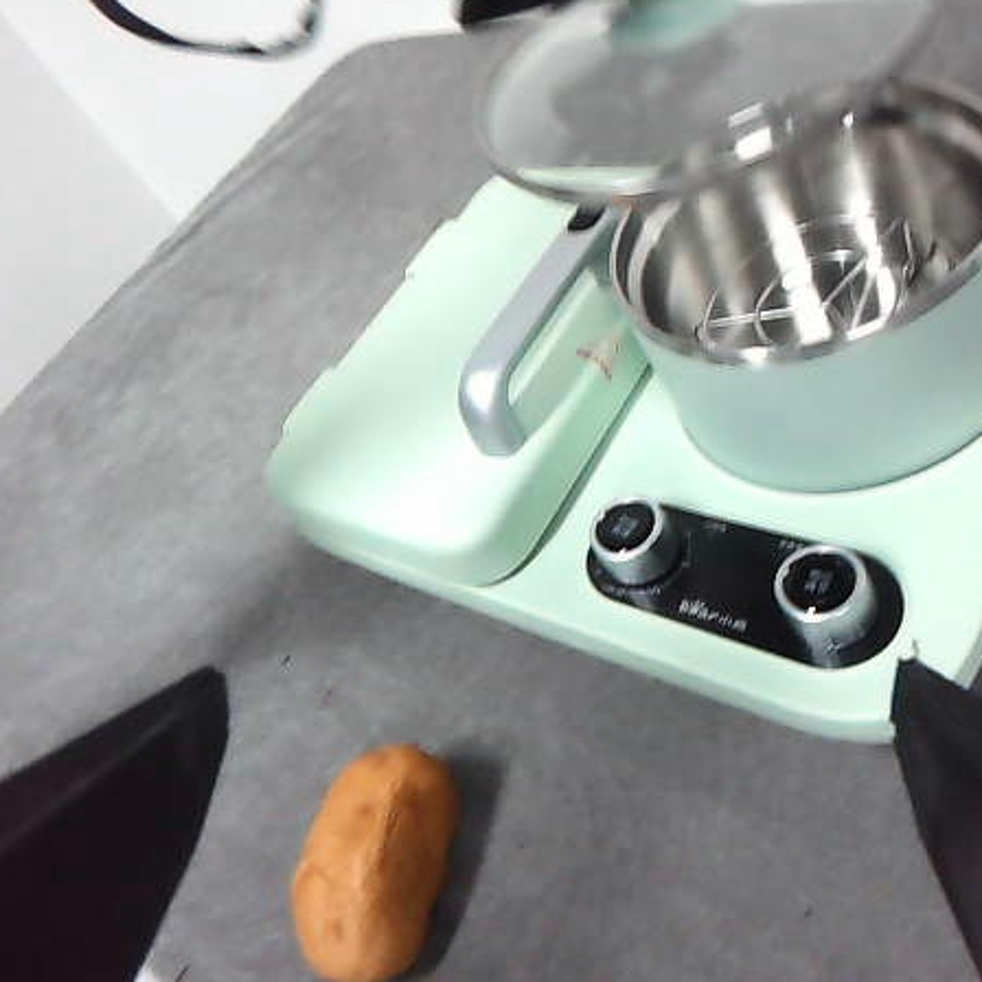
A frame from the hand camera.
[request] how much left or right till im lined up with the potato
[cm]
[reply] 8 to the left
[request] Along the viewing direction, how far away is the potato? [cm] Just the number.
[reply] 39
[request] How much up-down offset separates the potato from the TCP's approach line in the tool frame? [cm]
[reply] 22 down
